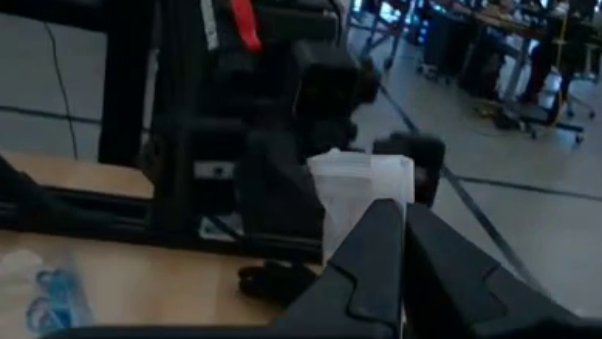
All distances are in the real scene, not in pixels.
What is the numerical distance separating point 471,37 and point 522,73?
57.0 cm

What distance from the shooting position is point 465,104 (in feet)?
14.25

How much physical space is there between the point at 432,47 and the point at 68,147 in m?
3.50

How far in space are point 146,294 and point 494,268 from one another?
503 mm

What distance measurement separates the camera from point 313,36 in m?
0.39

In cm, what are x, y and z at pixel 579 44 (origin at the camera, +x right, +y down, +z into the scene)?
(220.9, -99.0, 373.9)

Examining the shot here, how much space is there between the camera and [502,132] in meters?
3.86

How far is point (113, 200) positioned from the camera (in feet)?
2.10

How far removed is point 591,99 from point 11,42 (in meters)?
5.17

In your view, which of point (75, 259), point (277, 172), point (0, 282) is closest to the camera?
point (277, 172)

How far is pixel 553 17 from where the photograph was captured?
146.79 inches

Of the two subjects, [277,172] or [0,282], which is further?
[0,282]

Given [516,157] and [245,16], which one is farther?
[516,157]

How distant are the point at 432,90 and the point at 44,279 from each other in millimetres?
4415

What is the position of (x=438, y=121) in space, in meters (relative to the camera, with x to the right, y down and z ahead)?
(1.070, -0.371, 3.800)

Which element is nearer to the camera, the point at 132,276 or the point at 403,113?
the point at 132,276

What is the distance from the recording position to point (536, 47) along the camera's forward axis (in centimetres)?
406.8

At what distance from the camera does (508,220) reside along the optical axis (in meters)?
2.51

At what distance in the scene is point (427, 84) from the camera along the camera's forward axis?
473.8 cm

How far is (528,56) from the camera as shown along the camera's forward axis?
164.04 inches

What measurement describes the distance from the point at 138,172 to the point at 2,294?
0.893 ft

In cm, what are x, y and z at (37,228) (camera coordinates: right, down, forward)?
(-28.8, 6.4, 58.5)

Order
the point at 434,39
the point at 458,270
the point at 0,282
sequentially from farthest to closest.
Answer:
the point at 434,39 → the point at 0,282 → the point at 458,270
